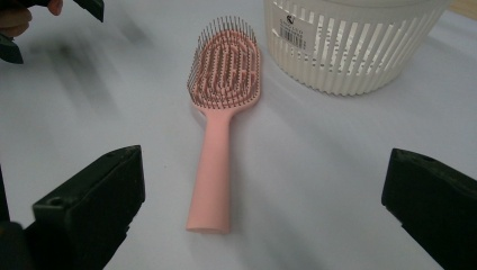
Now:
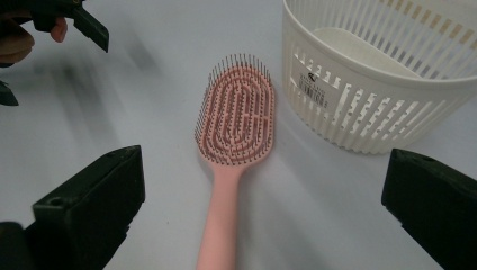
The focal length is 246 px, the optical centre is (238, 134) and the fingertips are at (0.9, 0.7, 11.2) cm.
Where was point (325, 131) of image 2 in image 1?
[307, 76]
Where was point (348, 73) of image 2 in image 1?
[320, 4]
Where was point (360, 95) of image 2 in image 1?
[332, 25]
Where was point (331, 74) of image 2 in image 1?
[305, 10]
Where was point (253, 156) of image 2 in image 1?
[242, 102]
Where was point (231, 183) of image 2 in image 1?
[222, 122]
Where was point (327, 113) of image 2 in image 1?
[307, 54]
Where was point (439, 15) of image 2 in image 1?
out of view
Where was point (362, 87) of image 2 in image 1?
[333, 16]
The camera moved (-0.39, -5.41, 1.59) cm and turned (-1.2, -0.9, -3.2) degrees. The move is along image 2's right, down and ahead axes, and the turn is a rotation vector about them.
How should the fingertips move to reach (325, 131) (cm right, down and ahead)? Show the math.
Same point in image 1: (307, 76)
Lens distortion: small
Corrected for the turn = (307, 76) rotated by (1.2, 0.9, 3.2) degrees = (315, 74)
Disparity in y = 74 - 131 = -57 px
Pixels from centre = 74 - 134 = -60 px
Depth = (focal length × move down - pixels from centre × move ahead) / disparity = (246 × (-5.41) - (-60) × 1.59) / (-57) = (-1330.86 - (-95.4)) / (-57) = -1235.46 / (-57) = 21.7 cm
Right of the camera = (x - centre x) × depth / focal length = (325 - 238) × 21.7 / 246 = 7.7 cm
Down from the camera = (y - centre y) × depth / focal length = (131 - 134) × 21.7 / 246 = -0.3 cm
From the fingertips = (right, down, depth) - fingertips = (7.7, -0.3, 21.7) - (0.9, 0.7, 11.2) = (6.8, -1.0, 10.5) cm
Would closing now pinch that exact spot? no
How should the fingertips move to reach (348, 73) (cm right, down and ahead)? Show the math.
Same point in image 1: (320, 4)
Lens distortion: small
Corrected for the turn = (320, 4) rotated by (1.2, 0.9, 3.2) degrees = (333, 2)
Disparity in y = 2 - 73 = -71 px
Pixels from centre = 2 - 134 = -132 px
Depth = (focal length × move down - pixels from centre × move ahead) / disparity = (246 × (-5.41) - (-132) × 1.59) / (-71) = (-1330.86 - (-209.88)) / (-71) = -1120.98 / (-71) = 15.8 cm
Right of the camera = (x - centre x) × depth / focal length = (348 - 238) × 15.8 / 246 = 7.1 cm
Down from the camera = (y - centre y) × depth / focal length = (73 - 134) × 15.8 / 246 = -3.9 cm
From the fingertips = (right, down, depth) - fingertips = (7.1, -3.9, 15.8) - (0.9, 0.7, 11.2) = (6.2, -4.6, 4.6) cm
Would closing now pinch that exact spot? no
